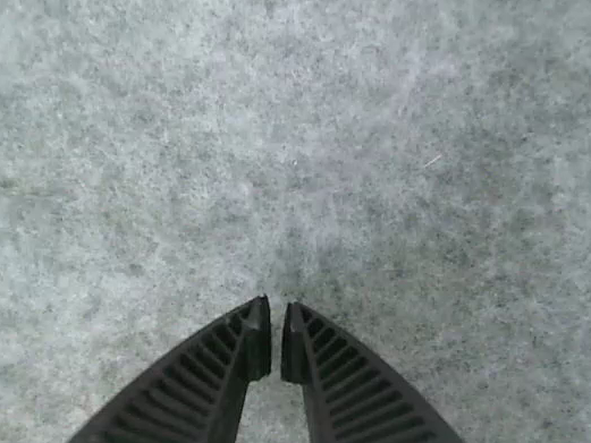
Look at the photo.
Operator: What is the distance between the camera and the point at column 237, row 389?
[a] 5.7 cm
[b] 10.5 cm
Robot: [b] 10.5 cm
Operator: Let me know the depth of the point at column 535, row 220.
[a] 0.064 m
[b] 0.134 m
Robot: [b] 0.134 m
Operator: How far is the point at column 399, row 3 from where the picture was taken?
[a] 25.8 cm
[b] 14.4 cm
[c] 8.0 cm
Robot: [b] 14.4 cm
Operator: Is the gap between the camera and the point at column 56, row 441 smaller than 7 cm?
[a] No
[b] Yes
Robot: [a] No
